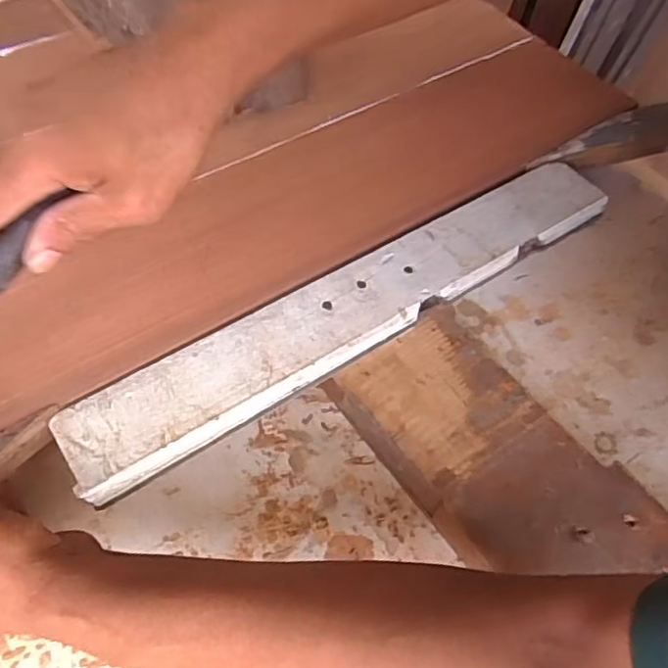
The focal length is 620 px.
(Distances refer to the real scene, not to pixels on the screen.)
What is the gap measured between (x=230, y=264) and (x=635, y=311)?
0.354 meters

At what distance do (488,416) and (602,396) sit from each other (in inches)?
4.79

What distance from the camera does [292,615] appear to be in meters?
0.289

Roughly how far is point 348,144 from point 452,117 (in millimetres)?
111

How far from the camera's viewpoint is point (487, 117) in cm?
59.7

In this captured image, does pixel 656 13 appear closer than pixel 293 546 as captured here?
No

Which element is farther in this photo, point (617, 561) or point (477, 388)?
point (477, 388)

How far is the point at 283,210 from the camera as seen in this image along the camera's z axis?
0.512 meters

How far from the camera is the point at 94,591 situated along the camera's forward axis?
0.983 ft

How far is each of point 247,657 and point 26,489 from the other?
0.233 metres

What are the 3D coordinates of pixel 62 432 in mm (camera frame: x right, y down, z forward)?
(-171, 62, 392)

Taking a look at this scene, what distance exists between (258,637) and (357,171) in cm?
38.3

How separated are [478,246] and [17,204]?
1.090 ft

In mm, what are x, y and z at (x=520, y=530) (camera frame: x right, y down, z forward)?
(119, 126, 397)

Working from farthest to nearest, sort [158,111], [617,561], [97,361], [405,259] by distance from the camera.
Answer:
1. [405,259]
2. [97,361]
3. [617,561]
4. [158,111]

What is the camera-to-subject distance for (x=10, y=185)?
0.932ft

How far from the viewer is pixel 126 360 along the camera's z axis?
1.398 feet

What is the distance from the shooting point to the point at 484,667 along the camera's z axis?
0.265 meters

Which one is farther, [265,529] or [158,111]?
[265,529]

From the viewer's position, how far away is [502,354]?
1.693ft

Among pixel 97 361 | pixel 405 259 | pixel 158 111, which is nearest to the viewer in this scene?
pixel 158 111

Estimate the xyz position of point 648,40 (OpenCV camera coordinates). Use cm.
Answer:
(66.8, -62.2, 131.6)

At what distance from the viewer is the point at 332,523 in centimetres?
43.1
